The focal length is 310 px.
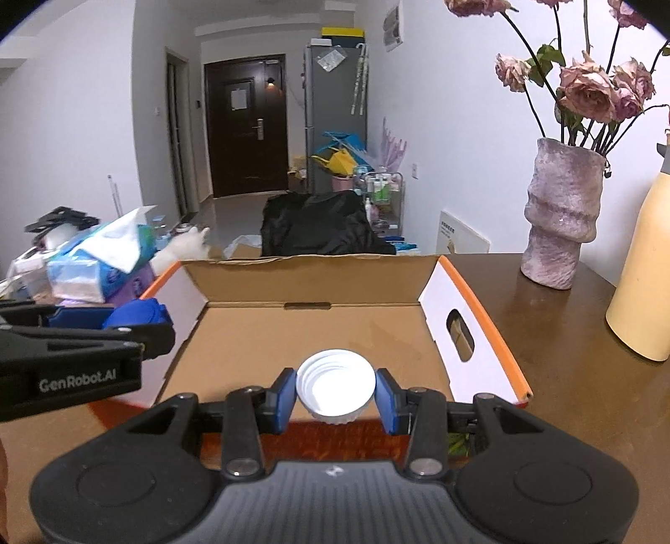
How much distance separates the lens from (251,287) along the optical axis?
378 mm

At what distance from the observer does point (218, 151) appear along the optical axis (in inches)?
153.03

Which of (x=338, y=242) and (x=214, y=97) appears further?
(x=214, y=97)

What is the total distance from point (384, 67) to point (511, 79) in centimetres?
205.2

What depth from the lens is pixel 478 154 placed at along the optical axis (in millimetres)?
1011

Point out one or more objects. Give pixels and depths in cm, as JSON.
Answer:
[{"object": "pink vase", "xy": [563, 217], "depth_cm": 36.5}, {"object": "wooden table", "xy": [586, 376], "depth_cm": 26.4}]

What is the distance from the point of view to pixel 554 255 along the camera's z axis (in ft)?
1.34

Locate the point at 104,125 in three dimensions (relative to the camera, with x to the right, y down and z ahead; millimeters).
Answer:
(-1885, -1439, 1687)

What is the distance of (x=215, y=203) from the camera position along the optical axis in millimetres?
3929

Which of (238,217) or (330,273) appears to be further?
(238,217)

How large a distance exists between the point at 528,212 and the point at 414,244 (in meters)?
1.38

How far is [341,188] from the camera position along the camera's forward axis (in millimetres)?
2405

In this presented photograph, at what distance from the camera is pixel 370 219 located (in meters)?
1.91

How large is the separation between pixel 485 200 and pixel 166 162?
9.776 ft

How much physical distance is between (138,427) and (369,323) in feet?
1.01

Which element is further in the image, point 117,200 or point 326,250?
point 117,200

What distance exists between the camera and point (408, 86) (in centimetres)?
151.0

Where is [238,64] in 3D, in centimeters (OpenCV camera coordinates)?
(-135.9, -331.4, 324.0)
